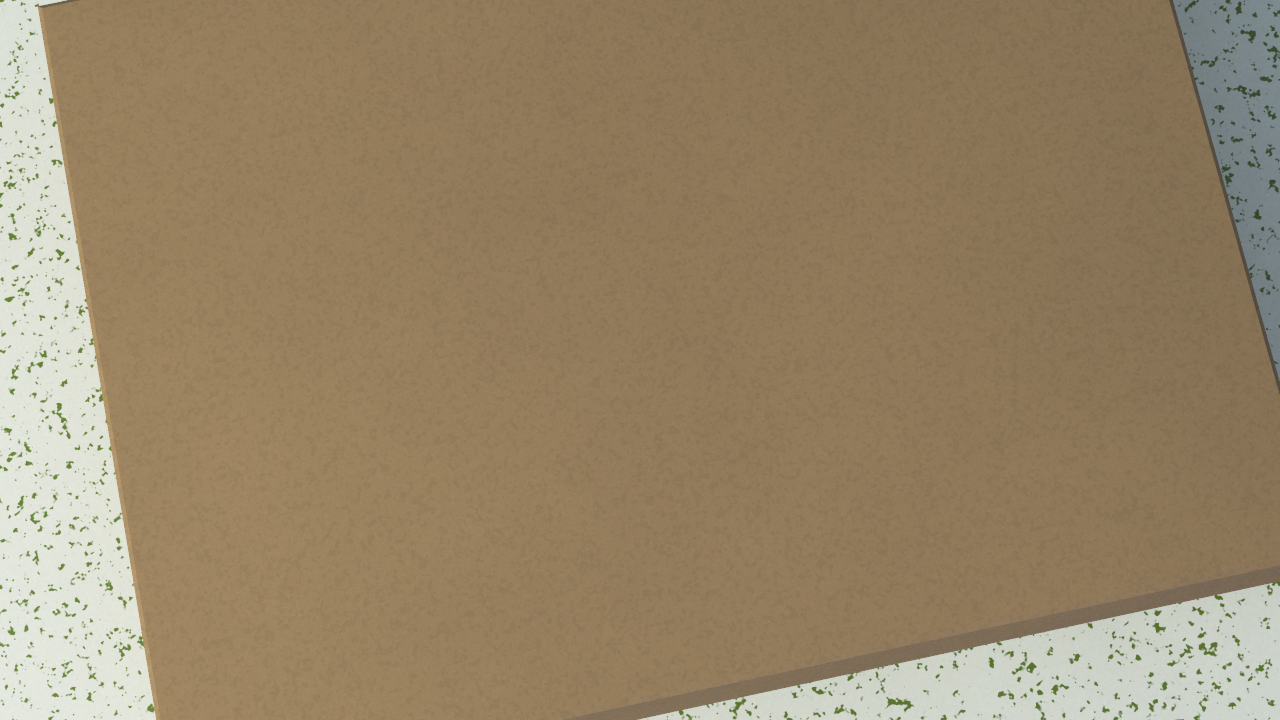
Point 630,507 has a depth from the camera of 14.5 inches.
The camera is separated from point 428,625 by 14.3 inches.
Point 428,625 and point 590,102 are 3.4 inches apart.
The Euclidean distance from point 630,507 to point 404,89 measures 3.0 inches.
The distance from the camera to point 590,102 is 15.0 inches.
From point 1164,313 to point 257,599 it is 5.7 inches.
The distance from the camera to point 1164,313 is 14.7 inches.
